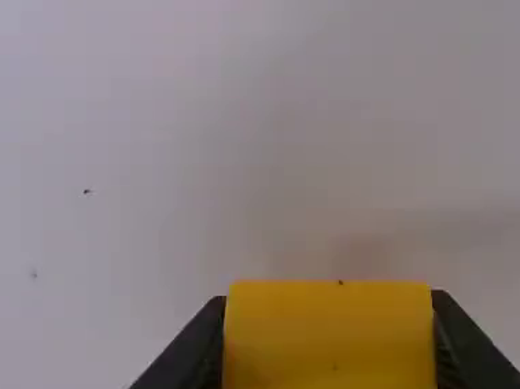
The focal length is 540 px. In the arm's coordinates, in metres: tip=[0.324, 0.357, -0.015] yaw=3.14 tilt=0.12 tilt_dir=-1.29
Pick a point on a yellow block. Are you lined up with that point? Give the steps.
Yellow block: at (329, 382)
Spot straight below the gripper: (333, 323)
Error right in the picture ≈ 0.001 m
Error up in the picture ≈ 0.006 m (measured in the arm's xy plane; from this camera angle, the point appears below the landing spot)
Picture right, in the arm's axes = (cos(yaw), sin(yaw)) = (cos(3.14), sin(3.14)) = (-1.000, 0.002)
Picture up, in the arm's axes = (-sin(yaw), cos(yaw)) = (-0.002, -1.000)
Move = error right × picture right + error up × picture up = 0.001 × (-1.000, 0.002) + 0.006 × (-0.002, -1.000) = (-0.001, -0.006) m
Goal = tip + move = (0.324, 0.357) + (-0.001, -0.006) = (0.323, 0.351) m
Distance to move = √((-0.001)² + (-0.006)²) = 0.006 m
Lined up (within 0.02 m)? 0.006 < 0.02, so yes
